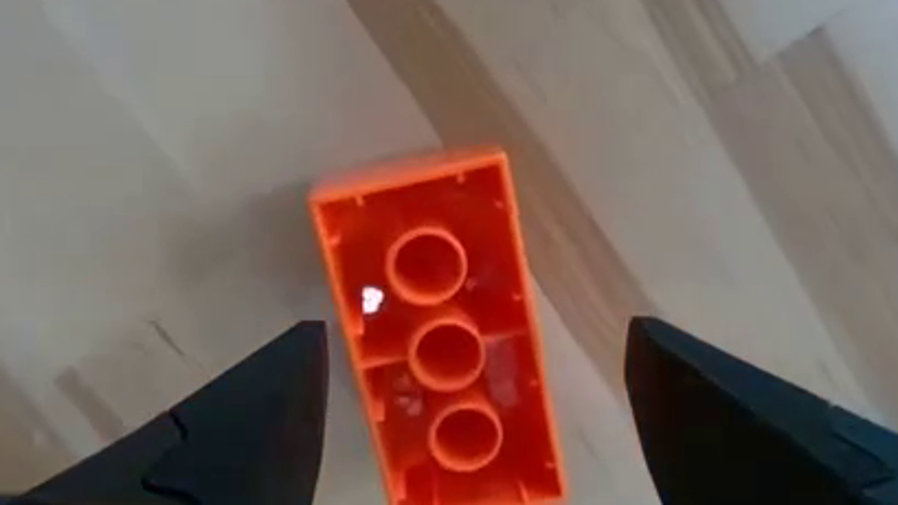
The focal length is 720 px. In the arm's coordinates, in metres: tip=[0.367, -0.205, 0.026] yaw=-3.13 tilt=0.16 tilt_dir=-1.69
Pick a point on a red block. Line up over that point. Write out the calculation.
Red block: pixel (416, 216)
Going straight down, the gripper lands at: (480, 323)
Gap right in the image ≈ -0.011 m
Gap up in the image ≈ 0.018 m
Image right, in the arm's axes = (cos(yaw), sin(yaw)) = (cos(-3.13), sin(-3.13)) = (-1.000, -0.012)
Image up, in the arm's axes = (-sin(yaw), cos(yaw)) = (0.012, -1.000)
Move = gap right · image right + gap up · image up = -0.011 · (-1.000, -0.012) + 0.018 · (0.012, -1.000) = (0.011, -0.018) m
Target = tip + move = (0.367, -0.205) + (0.011, -0.018) = (0.378, -0.223) m
Length of the move = √(0.011² + (-0.018)²) = 0.021 m
Already lined up (within 0.02 m)? 0.021 ≥ 0.02, so no
